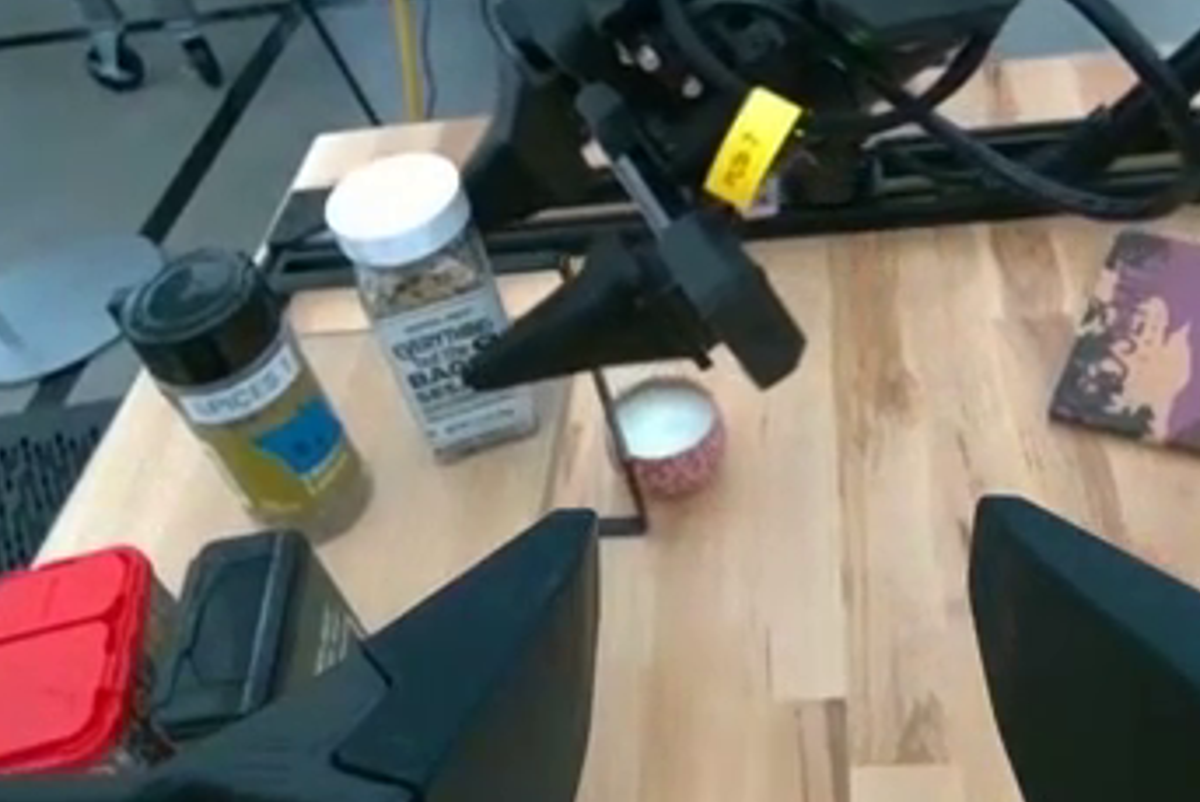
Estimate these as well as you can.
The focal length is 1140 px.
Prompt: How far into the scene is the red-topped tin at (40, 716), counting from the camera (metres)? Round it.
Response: I'd say 0.28m.

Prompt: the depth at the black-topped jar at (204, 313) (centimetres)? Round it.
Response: 34cm or so.

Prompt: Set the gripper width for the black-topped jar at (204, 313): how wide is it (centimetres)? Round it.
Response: 4cm wide.

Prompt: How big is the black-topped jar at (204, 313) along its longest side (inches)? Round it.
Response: Roughly 4in.

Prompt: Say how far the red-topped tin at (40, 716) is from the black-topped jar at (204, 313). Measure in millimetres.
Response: I'd say 123mm.

